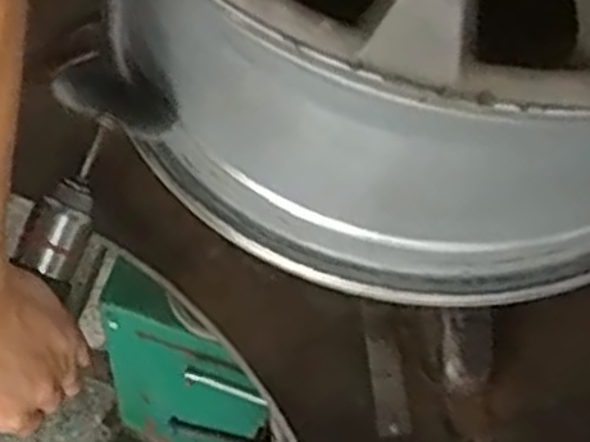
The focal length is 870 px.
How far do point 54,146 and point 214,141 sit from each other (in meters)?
0.140

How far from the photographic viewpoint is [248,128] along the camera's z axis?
1.680ft

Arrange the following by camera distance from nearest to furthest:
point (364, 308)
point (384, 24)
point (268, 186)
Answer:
point (384, 24) < point (268, 186) < point (364, 308)

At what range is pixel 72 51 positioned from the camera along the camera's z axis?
0.652 metres

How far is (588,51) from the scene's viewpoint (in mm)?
424

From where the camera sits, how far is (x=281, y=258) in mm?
555

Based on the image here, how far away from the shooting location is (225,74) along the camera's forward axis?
495 mm

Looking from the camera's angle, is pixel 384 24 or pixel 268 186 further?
pixel 268 186

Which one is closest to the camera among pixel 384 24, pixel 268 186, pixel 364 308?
pixel 384 24

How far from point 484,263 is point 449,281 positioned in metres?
0.022

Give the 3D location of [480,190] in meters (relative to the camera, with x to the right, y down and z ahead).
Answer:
(0.095, -0.015, 0.513)

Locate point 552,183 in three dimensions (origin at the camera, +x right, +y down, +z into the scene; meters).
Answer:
(0.130, -0.017, 0.512)

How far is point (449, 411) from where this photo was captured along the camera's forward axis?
0.568 m

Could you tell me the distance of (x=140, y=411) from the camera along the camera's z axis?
1118mm

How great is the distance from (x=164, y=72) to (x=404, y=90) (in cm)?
20.1

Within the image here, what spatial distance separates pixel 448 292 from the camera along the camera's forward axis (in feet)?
1.833

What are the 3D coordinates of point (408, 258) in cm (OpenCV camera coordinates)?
(6.4, 2.3, 55.0)

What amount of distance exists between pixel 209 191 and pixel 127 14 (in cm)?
14.0

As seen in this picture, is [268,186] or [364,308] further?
[364,308]

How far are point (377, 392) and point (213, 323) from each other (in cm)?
11.2

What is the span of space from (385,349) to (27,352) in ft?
0.754

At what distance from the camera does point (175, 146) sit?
1.865ft
